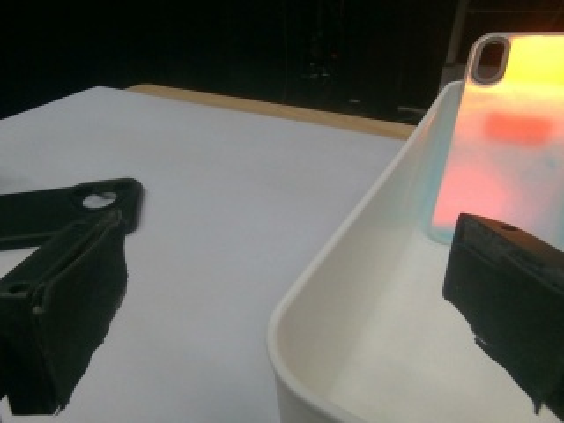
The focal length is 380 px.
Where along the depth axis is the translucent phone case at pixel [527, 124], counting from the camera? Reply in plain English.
Looking through the camera, the translucent phone case at pixel [527, 124] is about 0.270 m away.
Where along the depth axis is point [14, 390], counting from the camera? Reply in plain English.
Looking through the camera, point [14, 390] is about 0.063 m away.
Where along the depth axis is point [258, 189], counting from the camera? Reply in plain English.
Looking through the camera, point [258, 189] is about 0.351 m away.
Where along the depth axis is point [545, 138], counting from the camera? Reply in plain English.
Looking through the camera, point [545, 138] is about 0.269 m away.
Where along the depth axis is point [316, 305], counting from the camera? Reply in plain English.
Looking through the camera, point [316, 305] is about 0.134 m away.
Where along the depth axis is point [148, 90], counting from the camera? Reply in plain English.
Looking through the camera, point [148, 90] is about 0.673 m away.
